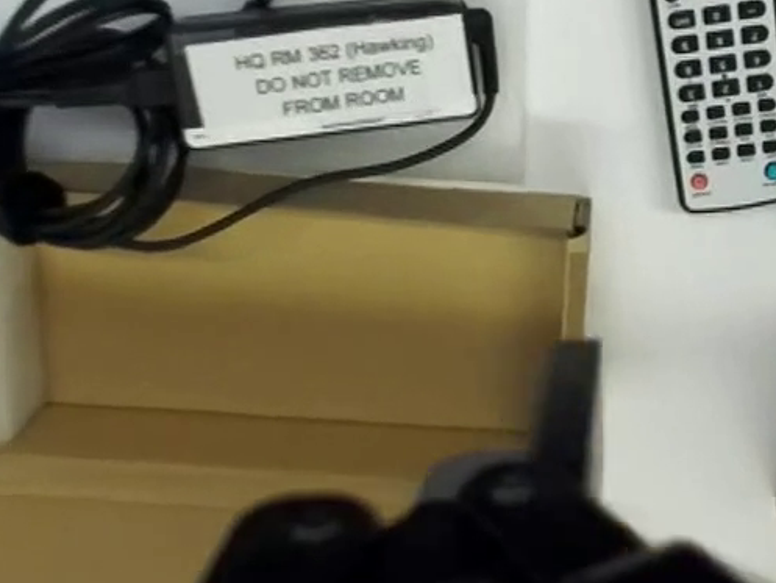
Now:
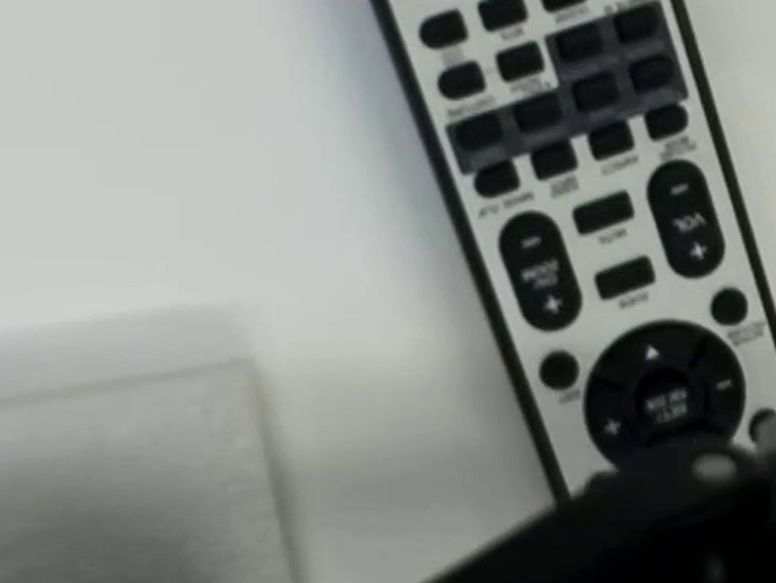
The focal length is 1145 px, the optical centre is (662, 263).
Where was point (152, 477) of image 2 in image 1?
out of view
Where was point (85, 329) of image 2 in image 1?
out of view
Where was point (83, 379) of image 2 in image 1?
out of view
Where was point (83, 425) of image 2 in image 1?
out of view
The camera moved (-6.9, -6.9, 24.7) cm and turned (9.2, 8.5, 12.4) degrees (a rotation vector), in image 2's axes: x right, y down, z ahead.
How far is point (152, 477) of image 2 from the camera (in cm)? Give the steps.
Match in image 1: out of view, so can't triangulate
Depth by eye ≈ 21.2 cm
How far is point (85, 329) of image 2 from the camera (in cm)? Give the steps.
Match in image 1: out of view, so can't triangulate
Depth by eye ≈ 20.7 cm
